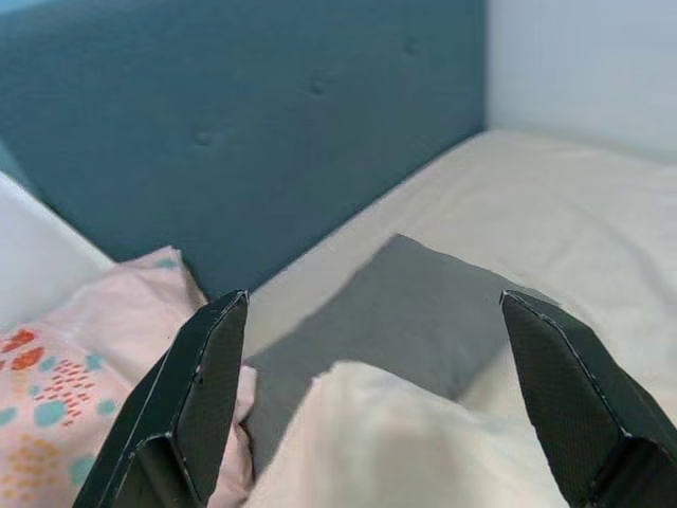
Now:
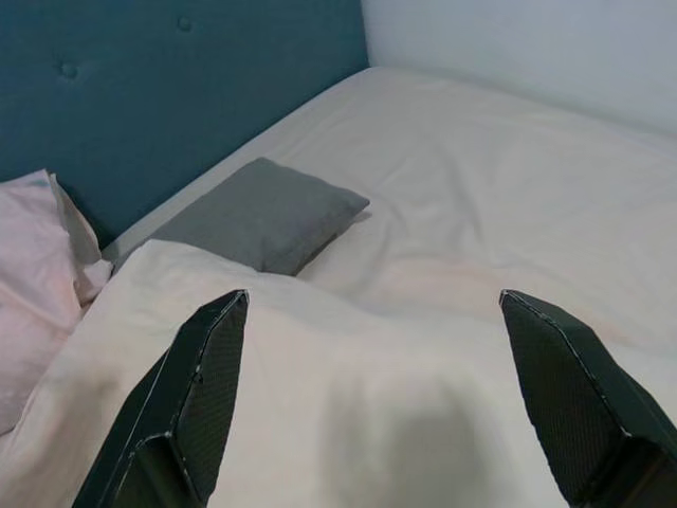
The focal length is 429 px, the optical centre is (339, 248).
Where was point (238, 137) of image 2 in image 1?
[356, 204]
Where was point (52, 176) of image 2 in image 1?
[177, 252]
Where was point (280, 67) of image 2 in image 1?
[406, 129]
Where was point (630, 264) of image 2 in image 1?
out of view
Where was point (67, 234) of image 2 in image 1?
hidden
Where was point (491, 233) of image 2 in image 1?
out of view
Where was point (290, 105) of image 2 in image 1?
[409, 169]
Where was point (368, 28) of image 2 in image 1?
[492, 88]
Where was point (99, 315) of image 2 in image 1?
[298, 477]
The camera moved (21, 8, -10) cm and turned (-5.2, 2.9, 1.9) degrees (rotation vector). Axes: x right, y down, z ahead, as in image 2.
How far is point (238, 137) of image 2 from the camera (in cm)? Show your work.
In image 1: (356, 204)
Lens distortion: small
With the camera's turn undone = (356, 204) rotated by (5.2, -2.9, -1.9) degrees = (332, 164)
Disparity in x = 332 − 238 = 94 px
Pixels from centre = 332 − 339 = -7 px
Depth = (focal length × move right − pixels from centre × move ahead) / disparity = (429 × 21 − (-7) × (-10)) / 94 = (9009 − 70) / 94 = 8939 / 94 = 95.1 cm
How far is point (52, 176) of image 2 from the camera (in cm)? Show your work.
In image 1: (177, 252)
Lens distortion: small
With the camera's turn undone = (177, 252) rotated by (5.2, -2.9, -1.9) degrees = (151, 219)
Disparity in x = 151 − 52 = 99 px
Pixels from centre = 151 − 339 = -188 px
Depth = (focal length × move right − pixels from centre × move ahead) / disparity = (429 × 21 − (-188) × (-10)) / 99 = (9009 − 1880) / 99 = 7129 / 99 = 72.0 cm
